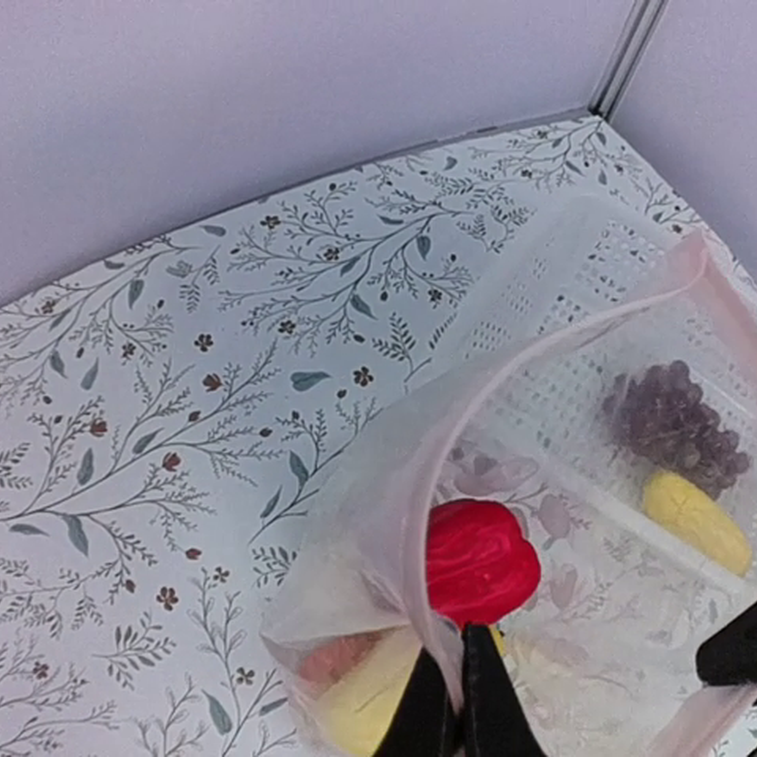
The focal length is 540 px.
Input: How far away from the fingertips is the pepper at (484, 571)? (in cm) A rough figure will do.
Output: roughly 18 cm
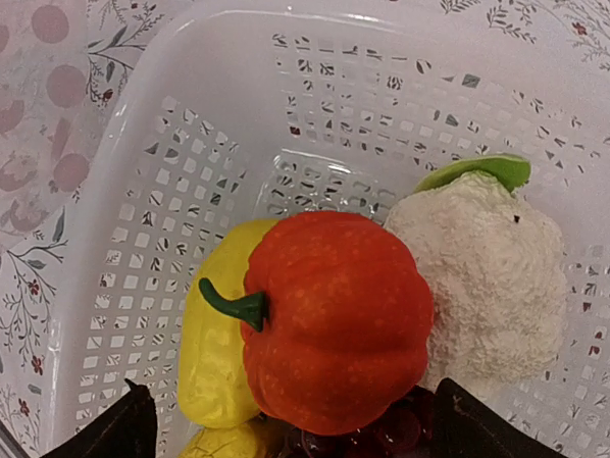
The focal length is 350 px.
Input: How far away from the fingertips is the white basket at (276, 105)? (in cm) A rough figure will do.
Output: roughly 15 cm
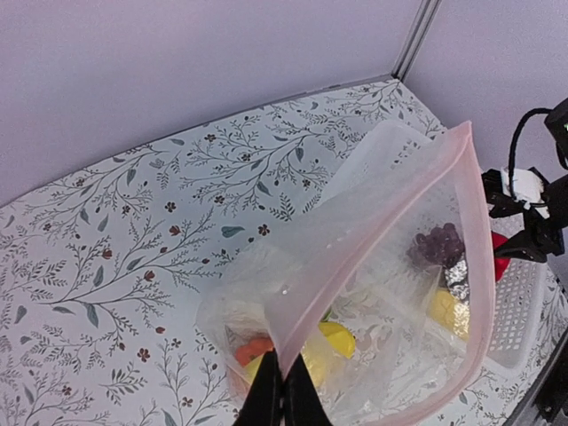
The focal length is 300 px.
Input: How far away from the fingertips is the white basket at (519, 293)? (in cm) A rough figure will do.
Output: roughly 44 cm
